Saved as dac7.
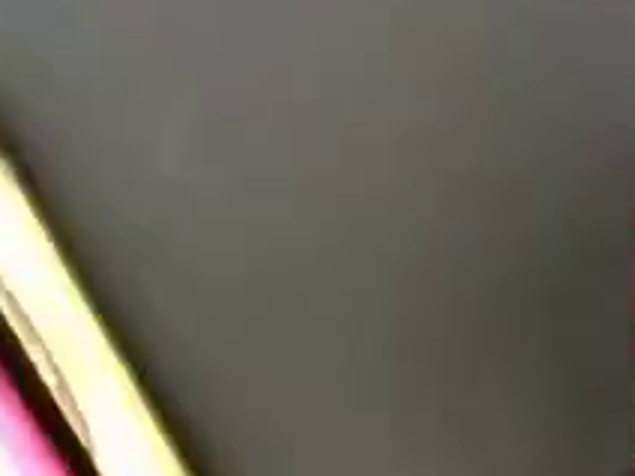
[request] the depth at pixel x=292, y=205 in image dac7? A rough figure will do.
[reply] 120 millimeters
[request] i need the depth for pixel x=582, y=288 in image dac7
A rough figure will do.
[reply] 112 millimeters
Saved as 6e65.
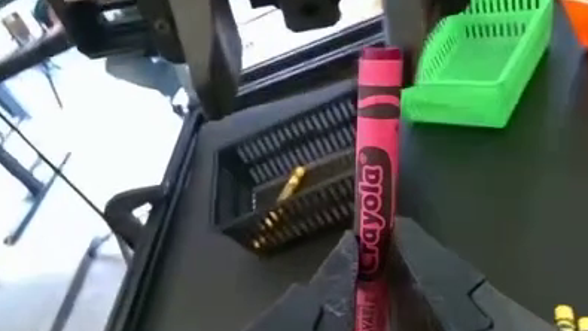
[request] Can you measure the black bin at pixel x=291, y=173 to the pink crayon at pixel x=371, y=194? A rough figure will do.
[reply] 343 millimeters
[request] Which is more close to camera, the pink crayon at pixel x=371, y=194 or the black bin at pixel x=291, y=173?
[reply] the pink crayon
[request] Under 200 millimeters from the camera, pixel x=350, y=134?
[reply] no
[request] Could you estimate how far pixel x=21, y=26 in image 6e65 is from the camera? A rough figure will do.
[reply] 2107 millimeters
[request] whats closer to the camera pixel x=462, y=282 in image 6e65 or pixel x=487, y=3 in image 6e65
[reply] pixel x=462, y=282 in image 6e65
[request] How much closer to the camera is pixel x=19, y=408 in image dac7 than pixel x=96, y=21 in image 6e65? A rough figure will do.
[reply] 50 millimeters
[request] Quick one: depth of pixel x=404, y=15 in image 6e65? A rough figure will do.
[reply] 137 millimeters
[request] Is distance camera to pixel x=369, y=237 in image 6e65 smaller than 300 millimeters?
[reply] yes
